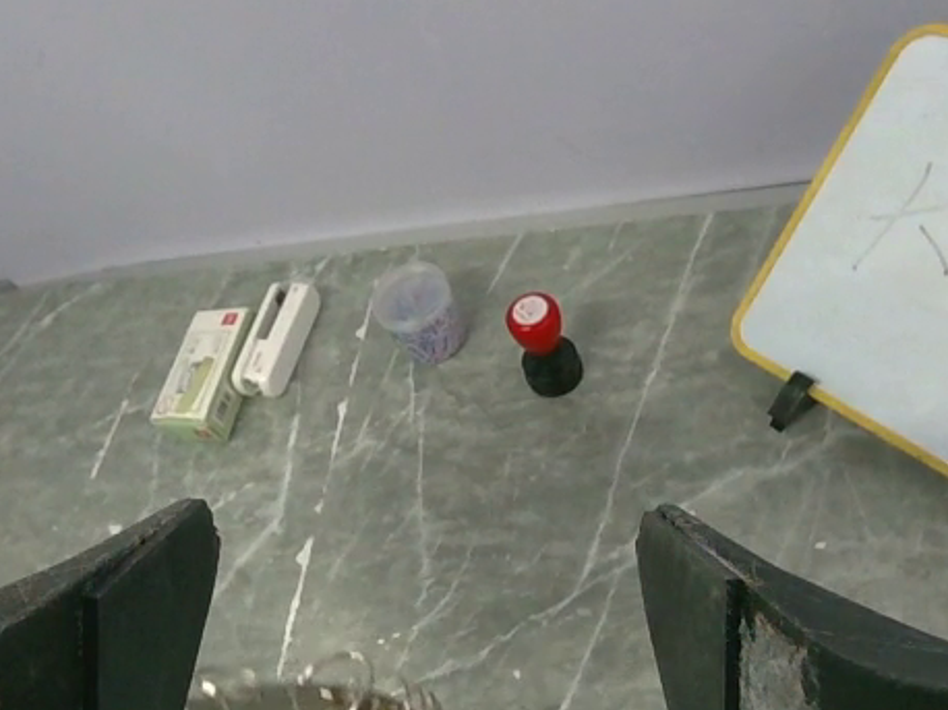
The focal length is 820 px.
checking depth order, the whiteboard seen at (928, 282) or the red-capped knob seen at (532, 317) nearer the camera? the whiteboard
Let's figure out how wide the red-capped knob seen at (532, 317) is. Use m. 0.033 m
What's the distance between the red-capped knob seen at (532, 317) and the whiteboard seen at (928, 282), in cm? 22.7 cm
